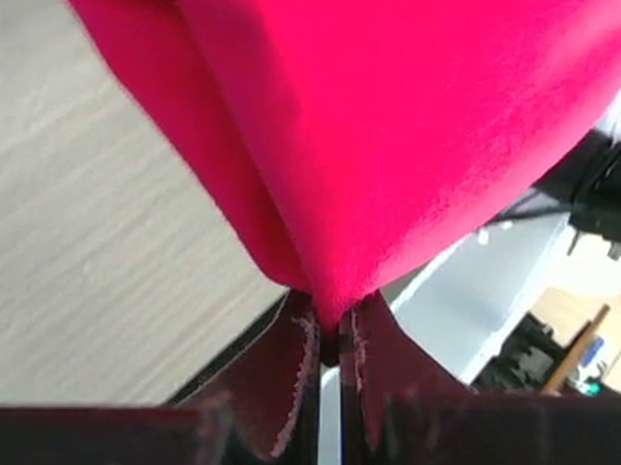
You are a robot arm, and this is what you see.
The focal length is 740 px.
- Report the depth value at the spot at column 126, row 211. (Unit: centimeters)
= 25.7
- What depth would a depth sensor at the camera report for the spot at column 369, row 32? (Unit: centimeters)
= 13.8
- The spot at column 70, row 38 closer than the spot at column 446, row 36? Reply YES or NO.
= NO
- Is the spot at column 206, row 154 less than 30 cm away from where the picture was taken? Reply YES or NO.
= YES
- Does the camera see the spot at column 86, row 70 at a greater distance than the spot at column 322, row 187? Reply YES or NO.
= YES
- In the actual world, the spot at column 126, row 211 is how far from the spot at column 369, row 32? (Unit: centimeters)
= 14.4
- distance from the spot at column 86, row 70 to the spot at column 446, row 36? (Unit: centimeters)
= 10.9
